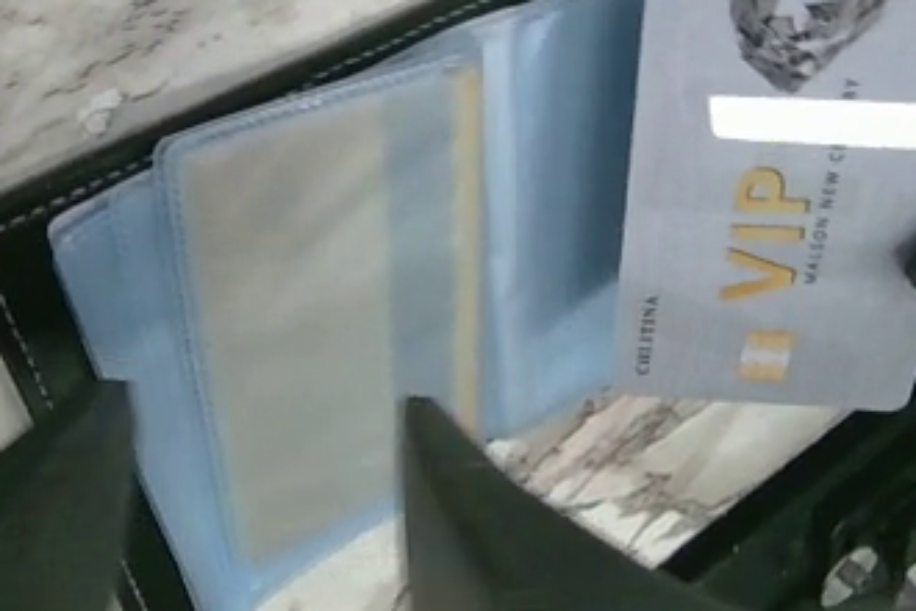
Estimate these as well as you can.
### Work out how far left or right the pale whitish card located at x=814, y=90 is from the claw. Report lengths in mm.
right: 87

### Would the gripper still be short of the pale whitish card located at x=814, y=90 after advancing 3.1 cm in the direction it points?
Yes.

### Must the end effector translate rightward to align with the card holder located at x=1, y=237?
No.

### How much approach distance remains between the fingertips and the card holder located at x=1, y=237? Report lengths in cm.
2.1

